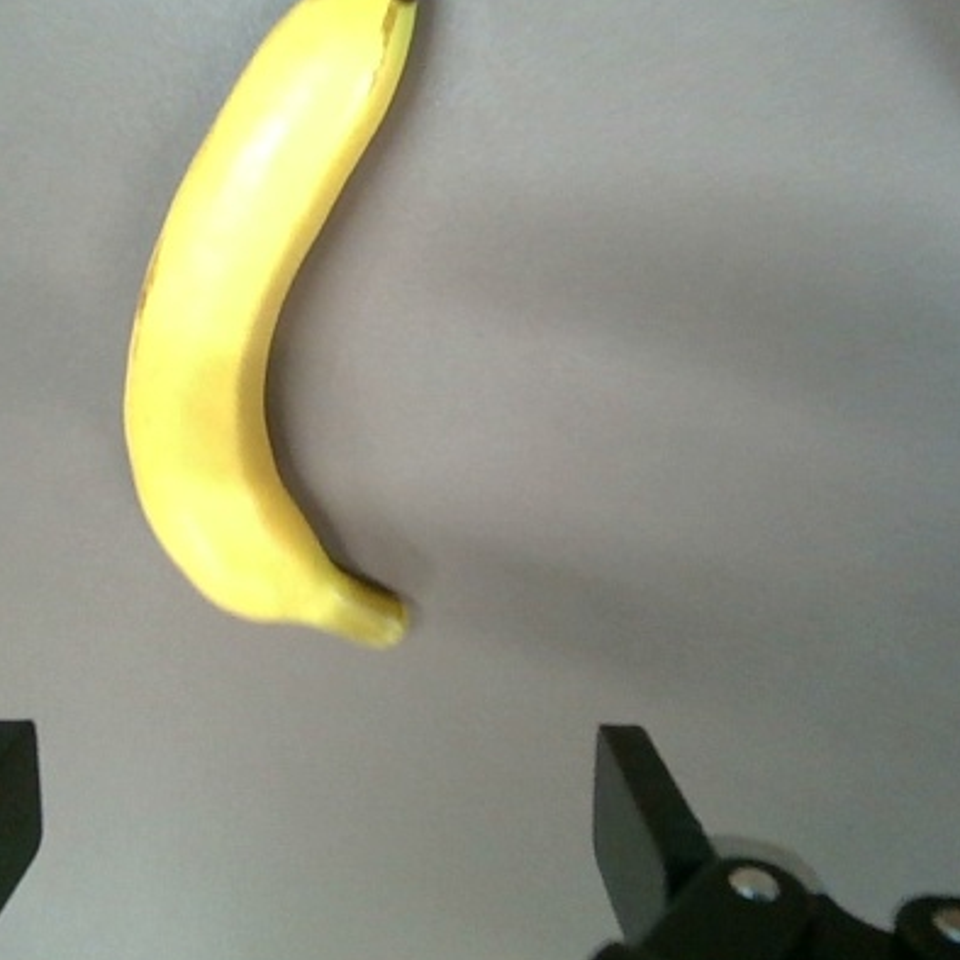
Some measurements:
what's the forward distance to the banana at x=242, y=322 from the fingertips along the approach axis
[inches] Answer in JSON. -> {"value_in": 3.7}
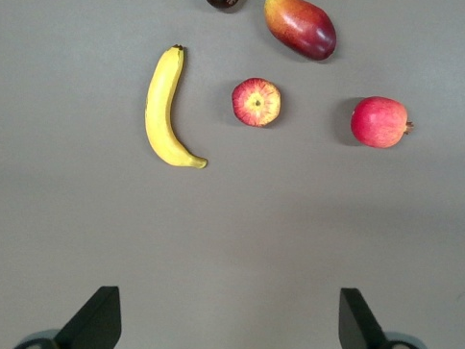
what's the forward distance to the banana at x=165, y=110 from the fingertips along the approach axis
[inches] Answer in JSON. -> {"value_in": 16.4}
